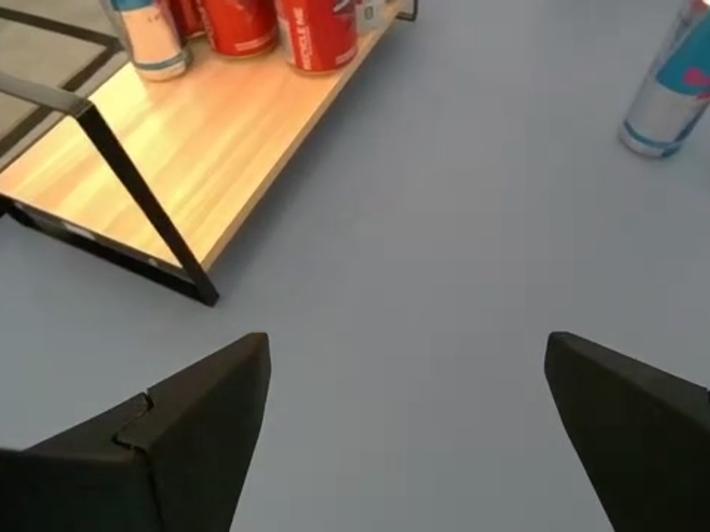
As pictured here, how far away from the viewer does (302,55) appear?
396mm

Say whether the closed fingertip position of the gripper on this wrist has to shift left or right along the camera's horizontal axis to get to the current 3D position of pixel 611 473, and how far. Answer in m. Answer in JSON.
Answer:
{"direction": "right", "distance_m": 0.033}

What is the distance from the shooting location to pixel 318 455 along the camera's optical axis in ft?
0.935

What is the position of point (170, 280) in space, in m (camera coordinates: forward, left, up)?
(0.354, 0.135, -0.010)

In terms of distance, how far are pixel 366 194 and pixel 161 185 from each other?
15.5cm

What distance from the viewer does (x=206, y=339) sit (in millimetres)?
330

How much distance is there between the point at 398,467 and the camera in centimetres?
27.9

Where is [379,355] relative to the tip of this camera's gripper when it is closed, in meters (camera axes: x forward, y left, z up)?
(0.209, -0.004, -0.039)

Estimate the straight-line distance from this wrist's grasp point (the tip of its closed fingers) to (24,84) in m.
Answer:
0.210

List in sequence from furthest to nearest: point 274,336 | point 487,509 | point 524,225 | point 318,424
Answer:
1. point 524,225
2. point 274,336
3. point 318,424
4. point 487,509

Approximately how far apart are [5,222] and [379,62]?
1.206 ft

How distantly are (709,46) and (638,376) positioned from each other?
357mm

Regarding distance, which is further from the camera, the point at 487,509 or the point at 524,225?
the point at 524,225

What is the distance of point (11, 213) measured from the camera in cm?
38.9

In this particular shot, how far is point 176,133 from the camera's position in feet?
1.235

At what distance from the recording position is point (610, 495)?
83 mm

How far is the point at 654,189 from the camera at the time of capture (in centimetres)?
38.7

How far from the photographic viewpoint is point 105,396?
312mm

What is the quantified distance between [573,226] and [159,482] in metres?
0.369

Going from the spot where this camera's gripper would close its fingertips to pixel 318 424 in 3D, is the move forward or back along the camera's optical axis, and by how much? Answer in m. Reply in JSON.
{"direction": "forward", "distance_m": 0.186}

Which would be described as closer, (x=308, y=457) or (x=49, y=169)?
(x=308, y=457)

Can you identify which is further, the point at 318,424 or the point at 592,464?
the point at 318,424

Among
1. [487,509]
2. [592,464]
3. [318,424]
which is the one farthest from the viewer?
[318,424]

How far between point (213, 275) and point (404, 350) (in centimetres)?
15.1

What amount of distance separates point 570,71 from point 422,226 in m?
0.250

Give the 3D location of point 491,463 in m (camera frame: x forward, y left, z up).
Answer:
(0.278, -0.081, -0.116)

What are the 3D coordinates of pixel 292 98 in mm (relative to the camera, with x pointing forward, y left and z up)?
(393, 51, 137)
